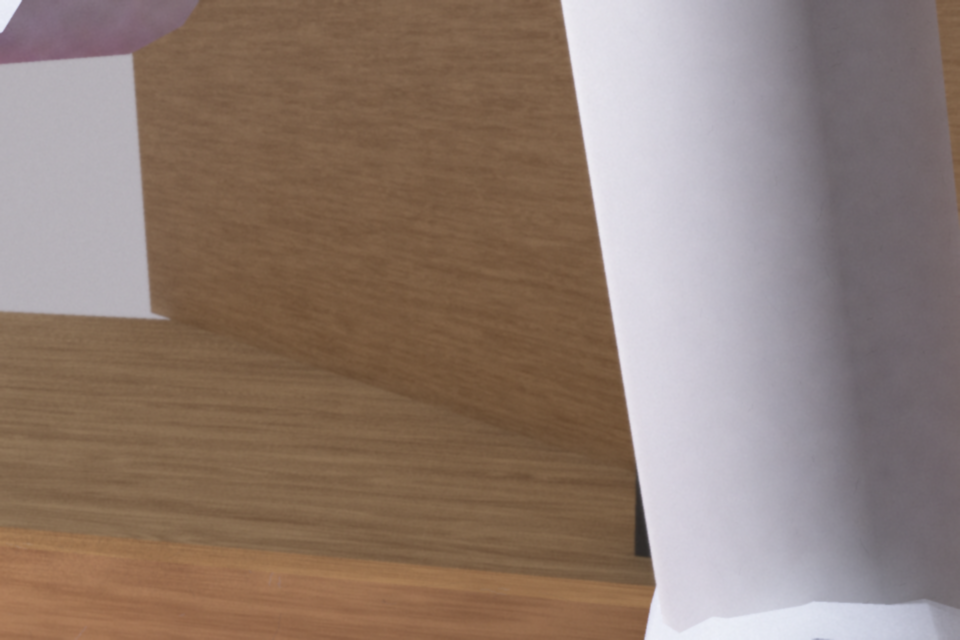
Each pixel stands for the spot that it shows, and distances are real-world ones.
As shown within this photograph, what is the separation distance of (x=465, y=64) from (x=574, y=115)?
1.403 feet

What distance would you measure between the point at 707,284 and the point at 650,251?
0.050 ft

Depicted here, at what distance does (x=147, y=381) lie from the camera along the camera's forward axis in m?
4.177

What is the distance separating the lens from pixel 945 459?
10.65 inches

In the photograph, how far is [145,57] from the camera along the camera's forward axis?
189.88 inches

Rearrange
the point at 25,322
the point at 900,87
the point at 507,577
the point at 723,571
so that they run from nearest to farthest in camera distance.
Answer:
the point at 900,87 < the point at 723,571 < the point at 507,577 < the point at 25,322

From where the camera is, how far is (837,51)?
9.80 inches

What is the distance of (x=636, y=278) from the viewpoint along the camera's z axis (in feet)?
0.914

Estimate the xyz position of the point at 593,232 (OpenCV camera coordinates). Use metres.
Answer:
(0.289, -0.222, 3.276)

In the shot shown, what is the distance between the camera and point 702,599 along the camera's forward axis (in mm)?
289

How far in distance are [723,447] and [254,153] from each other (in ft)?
13.880

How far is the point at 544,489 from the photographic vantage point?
320.3 centimetres

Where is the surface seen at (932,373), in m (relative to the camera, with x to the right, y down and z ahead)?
(0.094, 0.011, 0.266)

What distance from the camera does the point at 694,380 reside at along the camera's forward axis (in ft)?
0.891

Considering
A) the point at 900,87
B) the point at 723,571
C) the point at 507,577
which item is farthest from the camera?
the point at 507,577

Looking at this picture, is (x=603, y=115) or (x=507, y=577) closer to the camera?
(x=603, y=115)

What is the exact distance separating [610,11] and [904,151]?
0.065 metres

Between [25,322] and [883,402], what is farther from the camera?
[25,322]

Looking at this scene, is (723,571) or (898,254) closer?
(898,254)

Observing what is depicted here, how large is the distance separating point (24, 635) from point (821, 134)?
1.523 feet

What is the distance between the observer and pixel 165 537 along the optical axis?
2935mm

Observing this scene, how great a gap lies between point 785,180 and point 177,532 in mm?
2859

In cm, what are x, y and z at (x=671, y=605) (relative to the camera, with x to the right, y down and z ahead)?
(4.5, 6.7, 30.2)
